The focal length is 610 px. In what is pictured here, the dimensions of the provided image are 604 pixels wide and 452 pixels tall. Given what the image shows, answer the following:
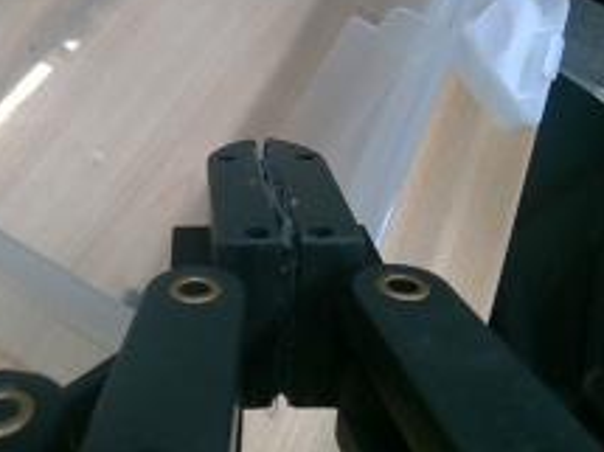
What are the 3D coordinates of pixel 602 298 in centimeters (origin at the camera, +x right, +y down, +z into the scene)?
(13.9, 3.4, 30.8)

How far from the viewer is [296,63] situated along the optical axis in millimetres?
264

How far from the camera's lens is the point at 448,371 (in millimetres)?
66

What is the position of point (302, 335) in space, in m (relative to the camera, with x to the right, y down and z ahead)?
(0.000, 0.016, 0.091)

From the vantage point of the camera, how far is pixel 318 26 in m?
0.28

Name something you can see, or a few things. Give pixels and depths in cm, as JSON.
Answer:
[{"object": "latch", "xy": [521, 40], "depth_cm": 21.6}]

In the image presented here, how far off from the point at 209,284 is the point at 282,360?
0.063 feet

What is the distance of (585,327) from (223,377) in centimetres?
27.9

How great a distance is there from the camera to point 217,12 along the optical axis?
260 millimetres

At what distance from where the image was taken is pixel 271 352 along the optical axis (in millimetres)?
91

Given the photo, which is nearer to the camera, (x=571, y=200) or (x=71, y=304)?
(x=71, y=304)

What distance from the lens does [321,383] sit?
93 millimetres

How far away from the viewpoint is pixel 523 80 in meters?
0.21

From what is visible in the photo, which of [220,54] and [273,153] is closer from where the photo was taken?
[273,153]

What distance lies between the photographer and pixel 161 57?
239 mm

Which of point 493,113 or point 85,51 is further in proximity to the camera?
point 85,51

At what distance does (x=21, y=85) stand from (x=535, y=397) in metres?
0.21
